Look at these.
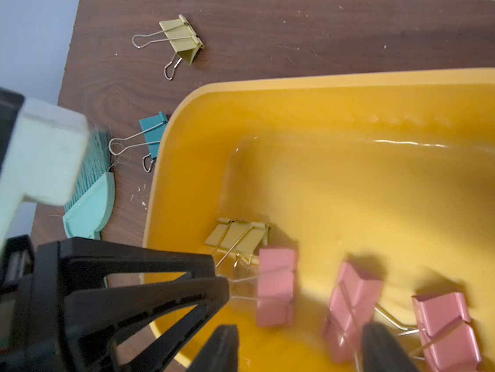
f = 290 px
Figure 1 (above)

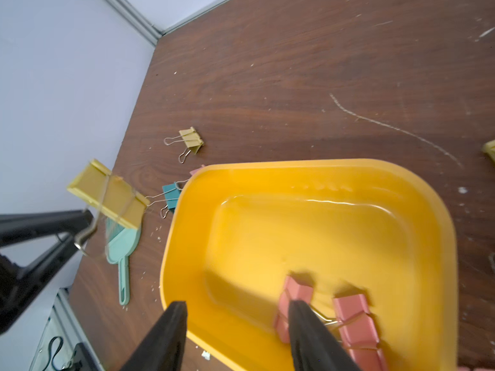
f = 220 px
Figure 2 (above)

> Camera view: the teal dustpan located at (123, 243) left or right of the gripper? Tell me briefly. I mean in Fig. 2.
My answer: left.
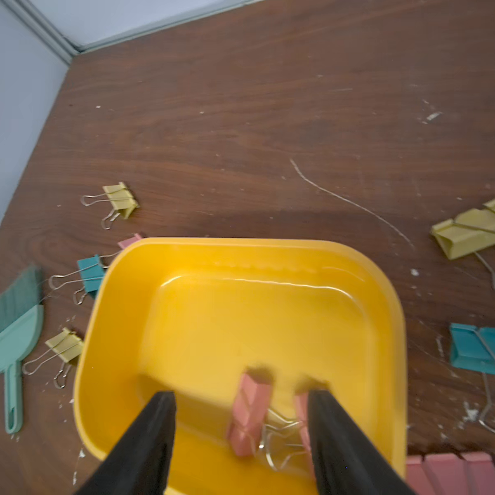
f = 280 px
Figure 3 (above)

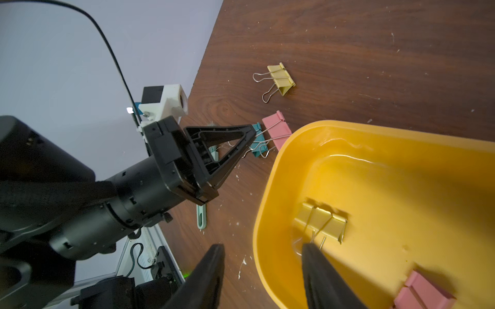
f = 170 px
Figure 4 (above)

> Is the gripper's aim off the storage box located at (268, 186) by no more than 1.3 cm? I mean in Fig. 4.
No.
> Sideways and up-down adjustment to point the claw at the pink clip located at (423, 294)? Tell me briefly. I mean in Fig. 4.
It needs 13.6 cm right and 6.8 cm down.
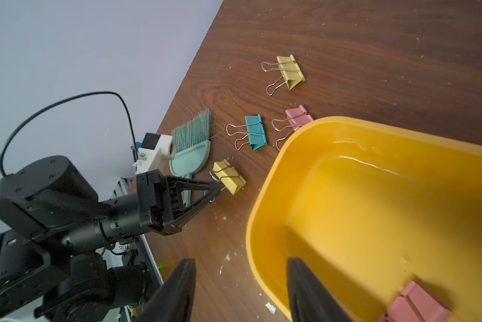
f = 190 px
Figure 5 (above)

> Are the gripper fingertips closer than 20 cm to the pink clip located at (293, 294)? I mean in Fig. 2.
Yes.
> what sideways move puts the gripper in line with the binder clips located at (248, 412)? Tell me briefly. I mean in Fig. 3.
That's 1.6 cm right.
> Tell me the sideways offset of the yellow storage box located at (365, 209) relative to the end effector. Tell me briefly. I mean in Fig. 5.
13.8 cm right, approximately.
